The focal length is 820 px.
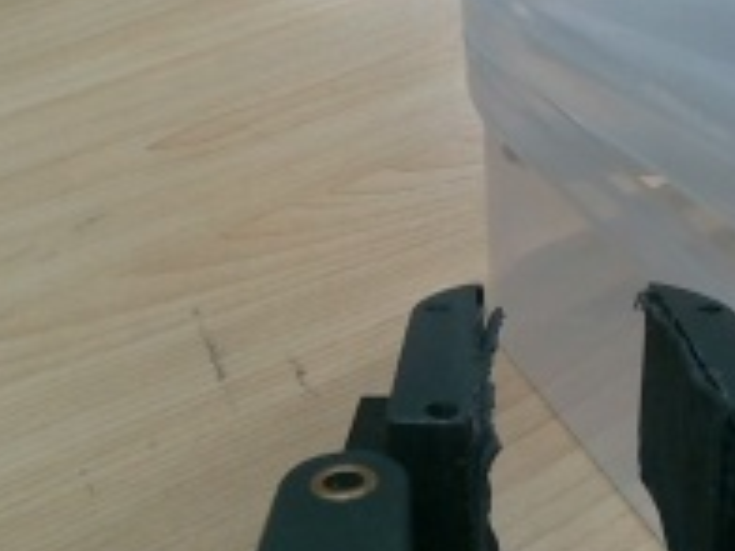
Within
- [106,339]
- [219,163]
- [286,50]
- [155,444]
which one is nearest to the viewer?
[155,444]

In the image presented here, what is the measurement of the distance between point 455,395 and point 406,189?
0.214 m

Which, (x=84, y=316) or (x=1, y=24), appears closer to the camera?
(x=84, y=316)

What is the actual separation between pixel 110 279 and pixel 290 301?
0.060 m

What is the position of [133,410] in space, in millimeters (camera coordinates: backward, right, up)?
(-244, -66, -39)

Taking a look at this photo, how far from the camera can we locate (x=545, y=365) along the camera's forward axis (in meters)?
0.228

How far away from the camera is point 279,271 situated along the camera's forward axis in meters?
0.272

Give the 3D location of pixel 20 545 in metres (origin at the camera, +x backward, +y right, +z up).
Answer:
(-0.222, -0.089, -0.070)

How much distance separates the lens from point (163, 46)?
353mm

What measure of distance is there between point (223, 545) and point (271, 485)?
0.77 inches

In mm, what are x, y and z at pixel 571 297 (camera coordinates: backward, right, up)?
(-208, 54, -6)

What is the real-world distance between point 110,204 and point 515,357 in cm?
15.2

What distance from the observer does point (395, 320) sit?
0.255 metres

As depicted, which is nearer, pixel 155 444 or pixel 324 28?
pixel 155 444

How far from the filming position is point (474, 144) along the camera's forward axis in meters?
0.301

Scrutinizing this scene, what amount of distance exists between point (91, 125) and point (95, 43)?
52mm

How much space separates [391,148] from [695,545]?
0.782 feet

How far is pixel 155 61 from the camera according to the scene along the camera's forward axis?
0.347m

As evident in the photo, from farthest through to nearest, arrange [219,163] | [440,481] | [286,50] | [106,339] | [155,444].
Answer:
[286,50]
[219,163]
[106,339]
[155,444]
[440,481]

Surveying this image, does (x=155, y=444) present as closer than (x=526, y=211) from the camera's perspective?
No

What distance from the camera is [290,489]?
2.84 inches

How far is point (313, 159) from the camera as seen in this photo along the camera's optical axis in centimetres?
30.3

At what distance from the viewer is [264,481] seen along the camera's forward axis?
0.225 metres
